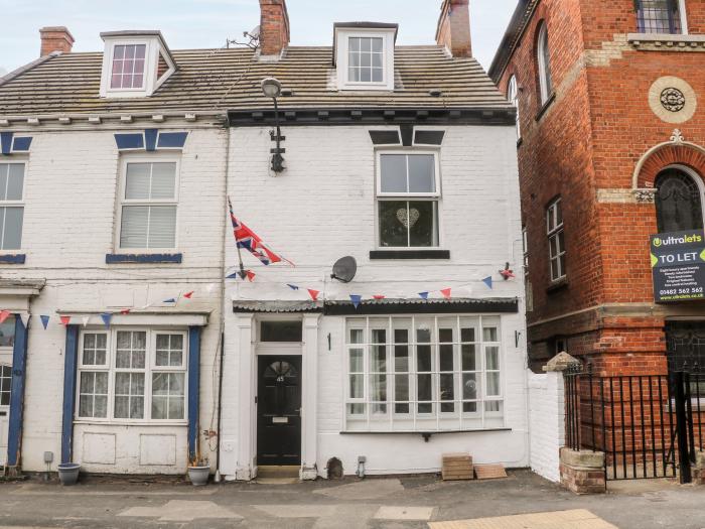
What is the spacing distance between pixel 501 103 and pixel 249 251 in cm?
536

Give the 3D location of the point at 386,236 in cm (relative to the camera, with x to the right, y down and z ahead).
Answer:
(61, -51, 1120)

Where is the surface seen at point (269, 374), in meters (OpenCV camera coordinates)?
(-1.48, 1.96, 11.00)

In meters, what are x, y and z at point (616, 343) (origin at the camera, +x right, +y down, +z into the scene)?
(4.38, 1.30, 10.20)

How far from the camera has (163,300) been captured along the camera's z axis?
10.8 m

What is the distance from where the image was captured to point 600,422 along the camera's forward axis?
33.7ft

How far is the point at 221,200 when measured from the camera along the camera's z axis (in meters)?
11.2

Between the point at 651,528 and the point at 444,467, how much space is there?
12.3 ft

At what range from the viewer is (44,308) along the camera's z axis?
36.0 feet

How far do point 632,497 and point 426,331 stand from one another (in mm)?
4100

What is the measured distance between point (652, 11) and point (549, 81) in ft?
8.39

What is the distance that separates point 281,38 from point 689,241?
951cm

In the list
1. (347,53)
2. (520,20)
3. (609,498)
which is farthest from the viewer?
(520,20)

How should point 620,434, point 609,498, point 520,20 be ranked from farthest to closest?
point 520,20
point 620,434
point 609,498

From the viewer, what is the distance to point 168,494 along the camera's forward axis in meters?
9.58

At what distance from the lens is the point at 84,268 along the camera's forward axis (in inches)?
436

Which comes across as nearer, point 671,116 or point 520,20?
point 671,116

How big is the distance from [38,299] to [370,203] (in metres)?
6.17

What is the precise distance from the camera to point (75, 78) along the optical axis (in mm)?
13094

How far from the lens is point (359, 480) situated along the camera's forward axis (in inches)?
401

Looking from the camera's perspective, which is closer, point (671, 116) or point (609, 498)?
point (609, 498)

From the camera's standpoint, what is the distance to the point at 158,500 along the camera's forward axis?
30.1ft
